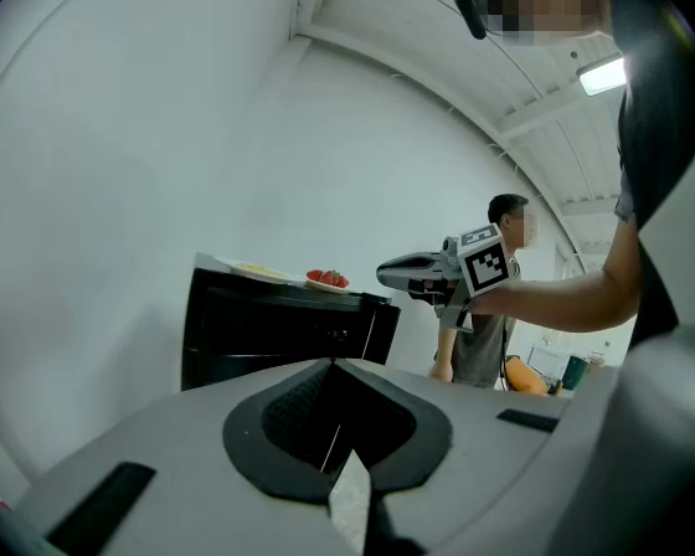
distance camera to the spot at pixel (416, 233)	121.4 cm.
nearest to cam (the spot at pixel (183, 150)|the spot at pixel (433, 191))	The spot at pixel (183, 150).
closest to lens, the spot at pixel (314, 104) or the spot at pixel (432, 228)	The spot at pixel (314, 104).
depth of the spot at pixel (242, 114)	75.0 cm.
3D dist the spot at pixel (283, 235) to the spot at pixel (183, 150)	70.3 cm.
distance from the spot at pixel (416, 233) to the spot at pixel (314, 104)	108.2 cm.
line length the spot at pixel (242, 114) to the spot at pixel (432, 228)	142.3 cm.
